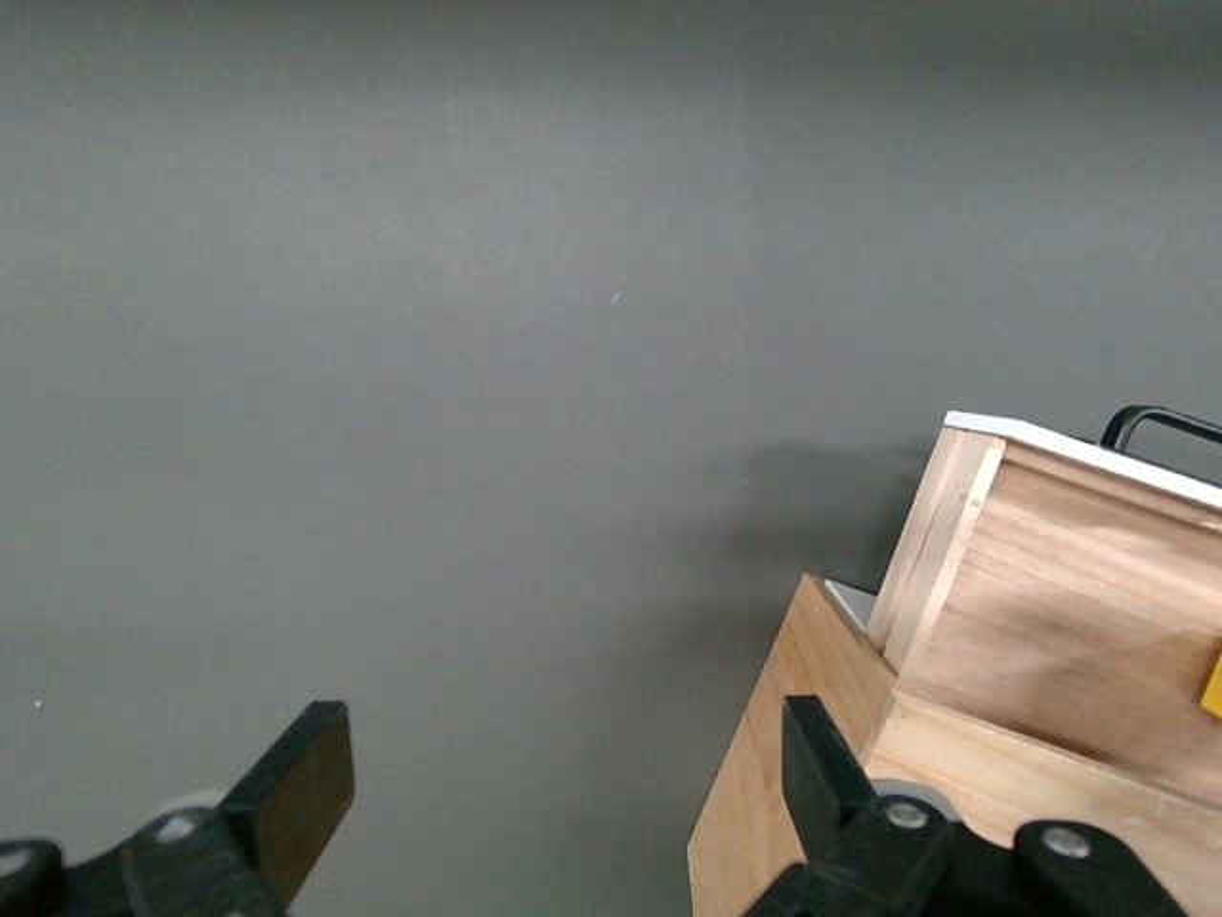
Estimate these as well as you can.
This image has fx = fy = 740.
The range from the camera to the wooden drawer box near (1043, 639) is 0.45 m.
